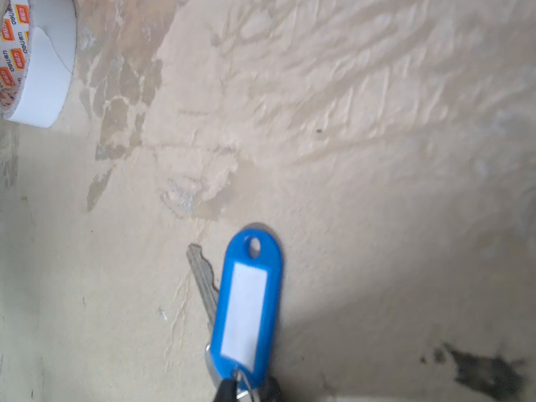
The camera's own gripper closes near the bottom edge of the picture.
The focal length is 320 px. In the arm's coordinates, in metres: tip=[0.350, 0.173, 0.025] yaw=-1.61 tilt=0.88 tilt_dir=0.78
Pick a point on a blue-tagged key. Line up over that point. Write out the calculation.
Blue-tagged key: pixel (244, 306)
Spot straight below the gripper: (251, 395)
Gap right in the image ≈ -0.003 m
Gap up in the image ≈ 0.025 m
Image right, in the arm's axes = (cos(yaw), sin(yaw)) = (cos(-1.61), sin(-1.61)) = (-0.039, -0.999)
Image up, in the arm's axes = (-sin(yaw), cos(yaw)) = (0.999, -0.039)
Move = gap right × image right + gap up × image up = -0.003 × (-0.039, -0.999) + 0.025 × (0.999, -0.039) = (0.025, 0.002) m
New position = tip + move = (0.350, 0.173) + (0.025, 0.002) = (0.375, 0.175) m
Distance to move = √(0.025² + 0.002²) = 0.025 m
Lined up before moving (within 0.02 m)? 0.025 ≥ 0.02, so no
